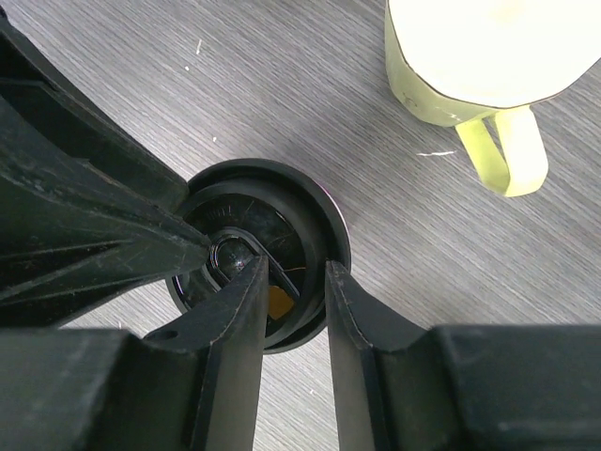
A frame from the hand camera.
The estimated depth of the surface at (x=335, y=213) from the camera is 152 millimeters.
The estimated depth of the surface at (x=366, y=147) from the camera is 257 millimeters.
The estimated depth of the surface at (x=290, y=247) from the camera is 146 millimeters.
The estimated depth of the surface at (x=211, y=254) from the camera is 155 millimeters.
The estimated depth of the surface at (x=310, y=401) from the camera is 292 millimeters.
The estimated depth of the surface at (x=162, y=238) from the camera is 118 millimeters.
